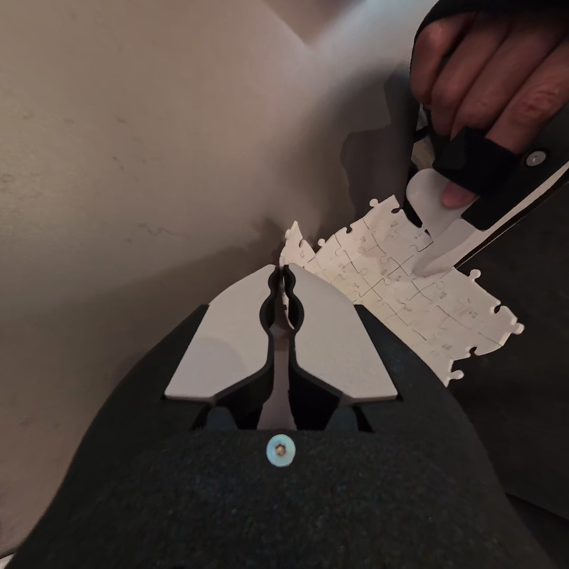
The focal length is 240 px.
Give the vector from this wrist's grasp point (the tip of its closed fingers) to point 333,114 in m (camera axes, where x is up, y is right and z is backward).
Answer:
(0.135, 0.043, -0.059)

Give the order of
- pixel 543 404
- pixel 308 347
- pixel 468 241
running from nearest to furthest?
1. pixel 308 347
2. pixel 468 241
3. pixel 543 404

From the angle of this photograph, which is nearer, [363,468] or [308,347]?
[363,468]

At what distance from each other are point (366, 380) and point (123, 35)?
0.602 ft

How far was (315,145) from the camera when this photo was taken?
0.191m

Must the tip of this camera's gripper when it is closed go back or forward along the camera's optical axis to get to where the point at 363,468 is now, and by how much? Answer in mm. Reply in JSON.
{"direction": "back", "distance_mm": 97}

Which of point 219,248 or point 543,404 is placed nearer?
point 219,248

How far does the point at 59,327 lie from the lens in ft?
0.330

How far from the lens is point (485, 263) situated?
233 millimetres

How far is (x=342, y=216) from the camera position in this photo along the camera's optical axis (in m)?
0.211

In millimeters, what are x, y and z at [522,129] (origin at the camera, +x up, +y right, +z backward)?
(74, 114, -114)

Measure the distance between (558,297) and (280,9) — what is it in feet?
1.016

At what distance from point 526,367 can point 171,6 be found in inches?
13.94

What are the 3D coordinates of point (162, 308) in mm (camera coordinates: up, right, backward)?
(-13, -64, -124)

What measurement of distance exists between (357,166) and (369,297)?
127 mm

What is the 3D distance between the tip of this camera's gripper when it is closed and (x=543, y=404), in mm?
239

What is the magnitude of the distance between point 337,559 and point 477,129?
0.189 meters

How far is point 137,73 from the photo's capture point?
0.118 meters

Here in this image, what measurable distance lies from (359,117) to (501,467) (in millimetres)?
326

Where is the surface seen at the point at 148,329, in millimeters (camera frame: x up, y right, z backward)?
(-22, -69, -120)

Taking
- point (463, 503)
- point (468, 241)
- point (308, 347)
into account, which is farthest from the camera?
point (468, 241)

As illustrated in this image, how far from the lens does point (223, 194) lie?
0.145 meters

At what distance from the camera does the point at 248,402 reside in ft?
0.230

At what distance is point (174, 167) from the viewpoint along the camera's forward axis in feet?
0.421

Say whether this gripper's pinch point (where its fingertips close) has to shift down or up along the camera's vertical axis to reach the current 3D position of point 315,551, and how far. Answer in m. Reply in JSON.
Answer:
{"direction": "down", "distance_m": 0.052}

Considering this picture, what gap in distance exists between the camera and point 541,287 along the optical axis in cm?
20.5

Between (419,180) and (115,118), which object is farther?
(419,180)
